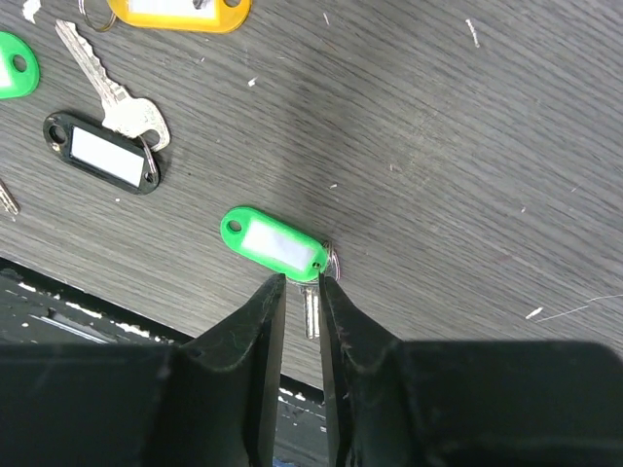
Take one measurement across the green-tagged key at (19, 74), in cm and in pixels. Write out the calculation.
Physical span ≈ 2.0 cm
Edge pixels: (19, 39), (19, 96)
Span in pixels = 96 - 39 = 57 px
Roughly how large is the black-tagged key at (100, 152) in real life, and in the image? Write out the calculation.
Physical span ≈ 4.8 cm
Edge pixels: (43, 128), (159, 178)
Span in pixels = √((159 - 43)² + (178 - 128)²) = 126 px
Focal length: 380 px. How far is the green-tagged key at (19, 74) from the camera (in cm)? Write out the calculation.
Depth = focal length · physical span / span in pixels = 380 · 2.0 / 57 = 13.3 cm
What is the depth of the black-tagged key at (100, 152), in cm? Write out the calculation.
Depth = focal length · physical span / span in pixels = 380 · 4.8 / 126 = 14.5 cm
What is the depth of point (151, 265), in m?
0.18
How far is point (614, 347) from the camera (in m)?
0.18
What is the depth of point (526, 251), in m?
0.16
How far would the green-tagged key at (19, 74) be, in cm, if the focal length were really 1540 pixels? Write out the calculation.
Depth = focal length · physical span / span in pixels = 1540 · 2.0 / 57 = 54.0 cm
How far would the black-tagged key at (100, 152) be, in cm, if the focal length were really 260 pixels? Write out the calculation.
Depth = focal length · physical span / span in pixels = 260 · 4.8 / 126 = 9.9 cm
